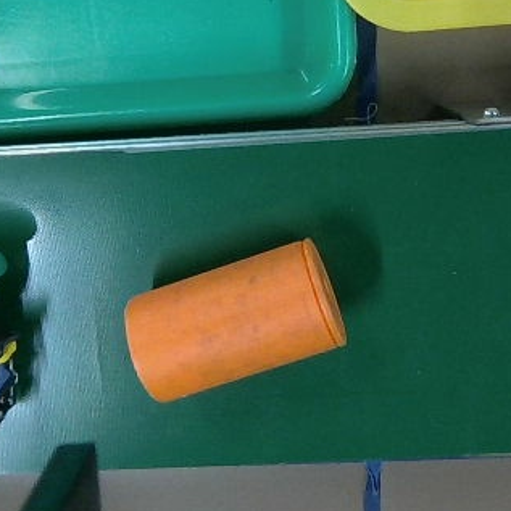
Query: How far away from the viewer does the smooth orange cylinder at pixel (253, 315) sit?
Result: 291 millimeters
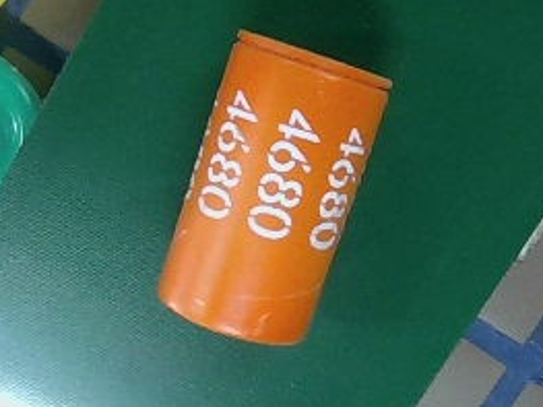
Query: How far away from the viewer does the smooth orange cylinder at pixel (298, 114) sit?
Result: 256 millimeters
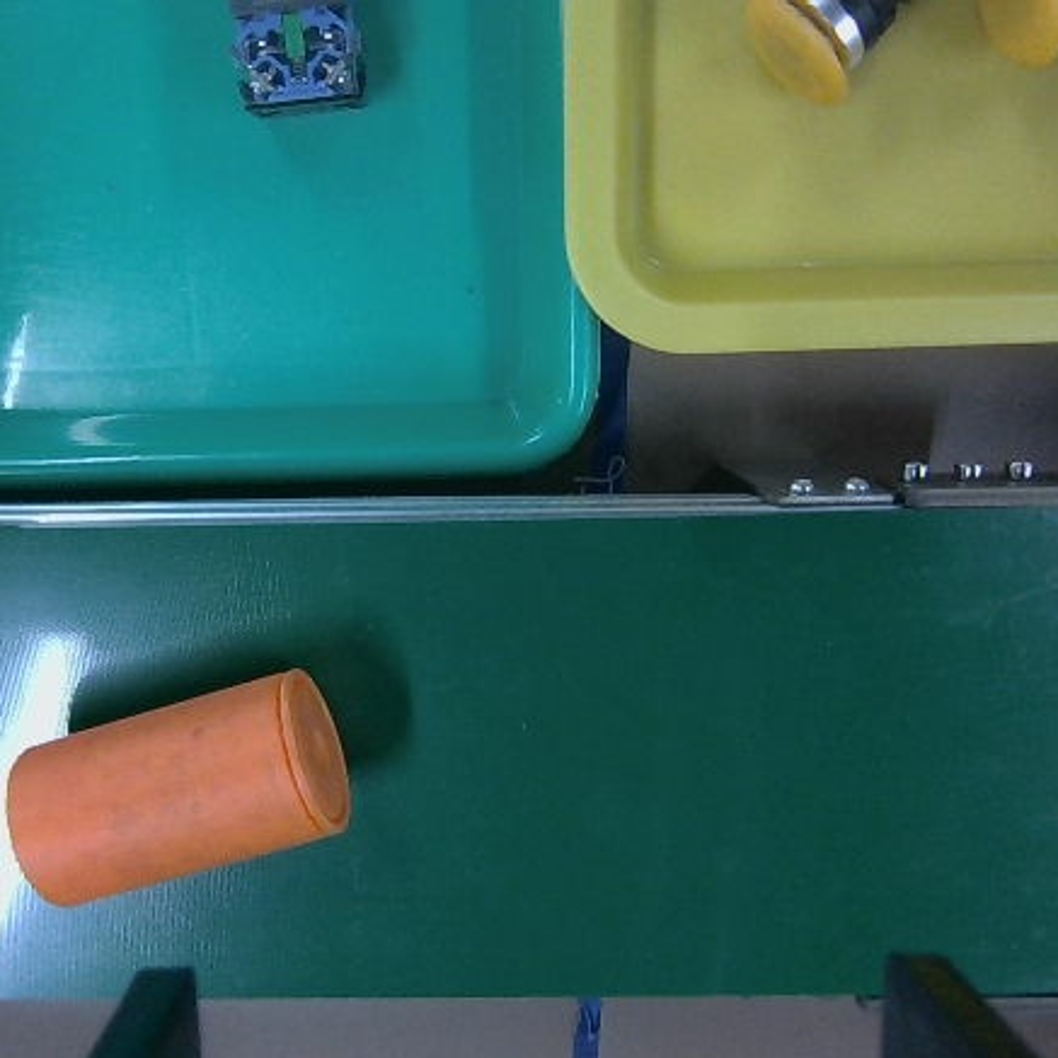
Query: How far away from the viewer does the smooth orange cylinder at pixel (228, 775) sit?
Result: 293 millimeters
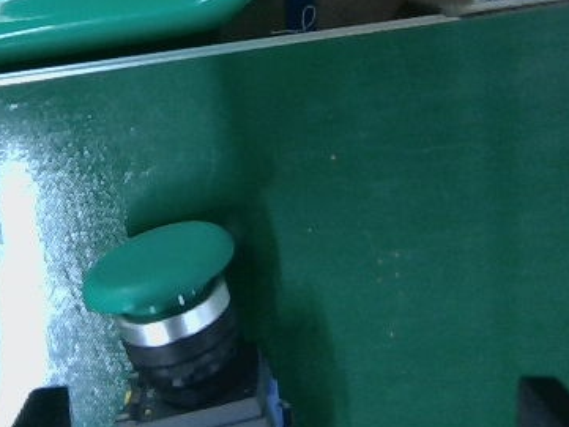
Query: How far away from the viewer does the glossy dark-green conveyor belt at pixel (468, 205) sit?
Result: 188 millimeters
